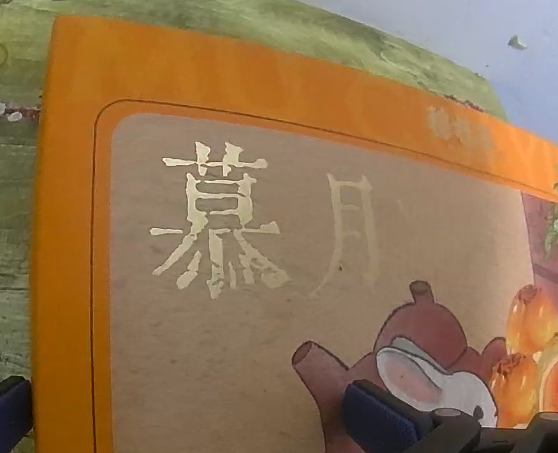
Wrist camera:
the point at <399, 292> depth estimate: 0.17 m.
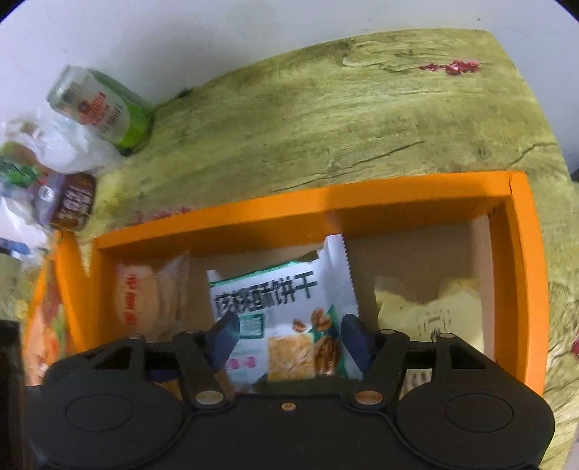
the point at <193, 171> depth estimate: 0.27 m.
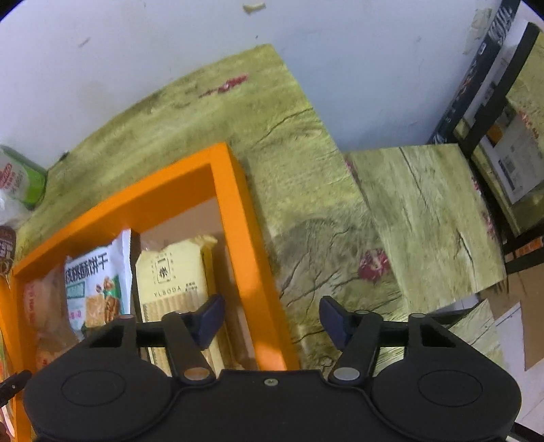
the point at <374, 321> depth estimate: 0.08 m.
